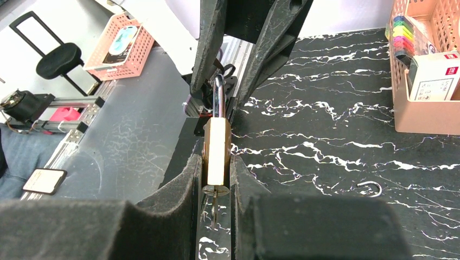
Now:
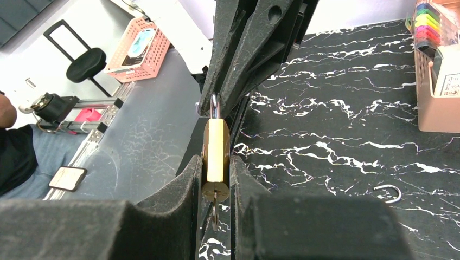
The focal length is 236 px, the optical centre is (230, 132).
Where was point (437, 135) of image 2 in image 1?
[411, 135]
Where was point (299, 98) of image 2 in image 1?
[285, 100]
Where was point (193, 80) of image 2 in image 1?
[181, 80]
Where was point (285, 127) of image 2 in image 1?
[273, 128]
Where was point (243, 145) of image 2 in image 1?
[233, 145]
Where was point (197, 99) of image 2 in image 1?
[184, 99]
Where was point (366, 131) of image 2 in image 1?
[349, 132]
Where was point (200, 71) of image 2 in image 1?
[190, 71]
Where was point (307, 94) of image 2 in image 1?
[294, 96]
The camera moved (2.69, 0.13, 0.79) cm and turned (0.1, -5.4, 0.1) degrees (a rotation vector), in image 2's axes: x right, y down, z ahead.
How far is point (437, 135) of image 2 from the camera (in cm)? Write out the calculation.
In image 1: (411, 135)
Lens distortion: small
With the camera's turn undone = (411, 135) rotated by (-0.1, 5.4, -0.1) degrees = (449, 135)
Parallax in x = 449 - 437 = 12 px
Pixels from centre = 449 - 230 = 219 px
Depth = (focal length × move right - pixels from centre × move ahead) / parallax = (236 × 2.69 - 219 × 0.79) / 12 = (634.84 - 173.01) / 12 = 461.83 / 12 = 38.5 cm
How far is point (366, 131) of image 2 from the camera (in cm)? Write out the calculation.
In image 1: (349, 132)
Lens distortion: small
With the camera's turn undone = (349, 132) rotated by (-0.1, 5.4, -0.1) degrees = (378, 132)
Parallax in x = 378 - 366 = 12 px
Pixels from centre = 378 - 230 = 148 px
Depth = (focal length × move right - pixels from centre × move ahead) / parallax = (236 × 2.69 - 148 × 0.79) / 12 = (634.84 - 116.92) / 12 = 517.92 / 12 = 43.2 cm
